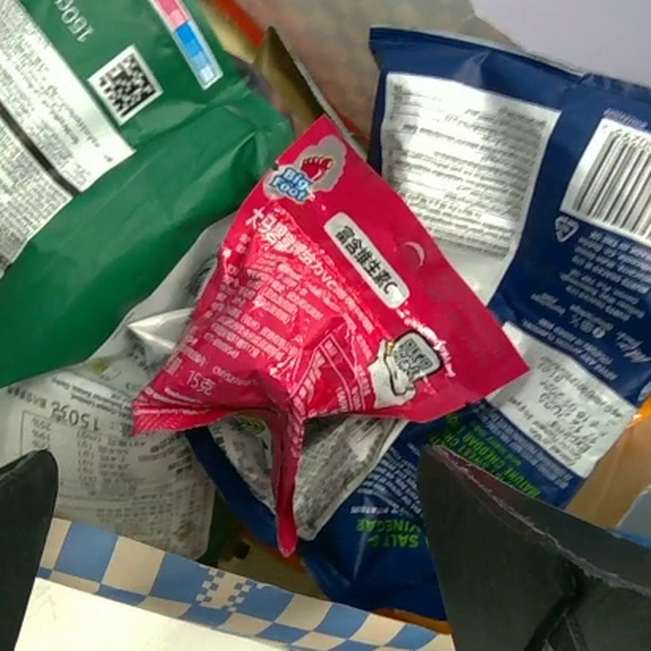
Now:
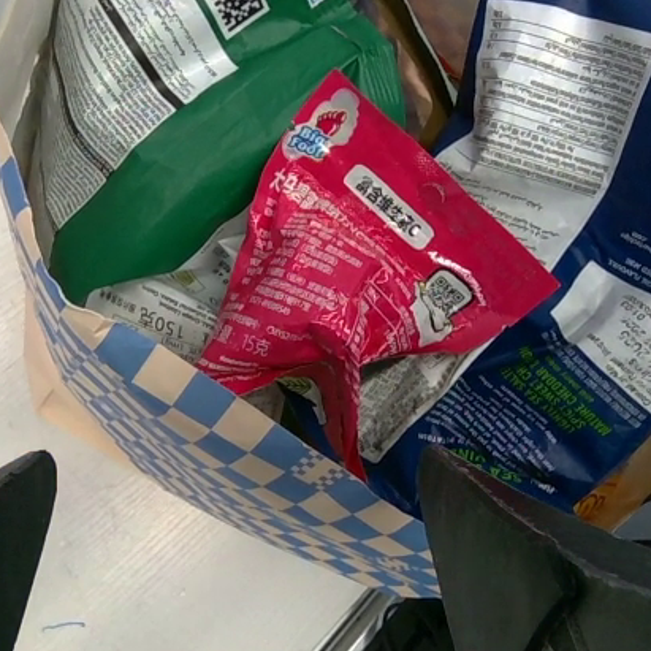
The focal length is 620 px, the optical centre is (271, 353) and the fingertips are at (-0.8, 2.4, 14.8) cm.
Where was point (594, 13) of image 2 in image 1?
[489, 87]
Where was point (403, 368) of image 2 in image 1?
[331, 442]
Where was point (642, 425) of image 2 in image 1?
[568, 485]
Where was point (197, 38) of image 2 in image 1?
[89, 125]
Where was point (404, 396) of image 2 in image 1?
[334, 471]
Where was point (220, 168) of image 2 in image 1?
[125, 253]
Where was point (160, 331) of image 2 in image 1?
[75, 425]
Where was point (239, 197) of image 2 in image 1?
[148, 280]
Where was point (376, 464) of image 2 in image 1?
[310, 542]
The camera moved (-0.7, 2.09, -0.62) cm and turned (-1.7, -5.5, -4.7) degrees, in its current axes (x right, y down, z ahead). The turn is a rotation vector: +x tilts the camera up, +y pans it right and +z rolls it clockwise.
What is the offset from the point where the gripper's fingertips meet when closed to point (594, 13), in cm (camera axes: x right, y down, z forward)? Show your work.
Match in image 1: (489, 87)
Lens distortion: small
Without the rotation = (489, 87) rotated by (1.7, 5.5, 4.7) degrees = (585, 76)
Disparity in y = 76 - 13 = 63 px
Pixels from centre = 76 - 353 = -277 px
Depth = (focal length × move down - pixels from centre × move ahead) / disparity = (620 × 2.09 - (-277) × (-0.62)) / 63 = (1295.8 - 171.74) / 63 = 1124.06 / 63 = 17.8 cm
Right of the camera ≈ 9.4 cm
Down from the camera ≈ -9.9 cm
Offset = (right, down, depth) - fingertips = (9.4, -9.9, 17.8) - (-0.8, 2.4, 14.8) = (10.2, -12.3, 3.0) cm
Between the fingers? no
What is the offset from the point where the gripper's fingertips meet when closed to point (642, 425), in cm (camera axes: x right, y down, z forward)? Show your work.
Match in image 1: (568, 485)
Lens distortion: small
Without the rotation = (568, 485) rotated by (1.7, 5.5, 4.7) degrees = (631, 500)
Disparity in y = 500 - 425 = 75 px
Pixels from centre = 500 - 353 = 147 px
Depth = (focal length × move down - pixels from centre × move ahead) / disparity = (620 × 2.09 - 147 × (-0.62)) / 75 = (1295.8 - (-91.14)) / 75 = 1386.94 / 75 = 18.5 cm
Right of the camera = (x - centre x) × depth / focal length = (642 - 271) × 18.5 / 620 = 11.1 cm
Down from the camera = (y - centre y) × depth / focal length = (425 - 353) × 18.5 / 620 = 2.1 cm
Offset = (right, down, depth) - fingertips = (11.1, 2.1, 18.5) - (-0.8, 2.4, 14.8) = (11.9, -0.3, 3.7) cm
Between the fingers? no
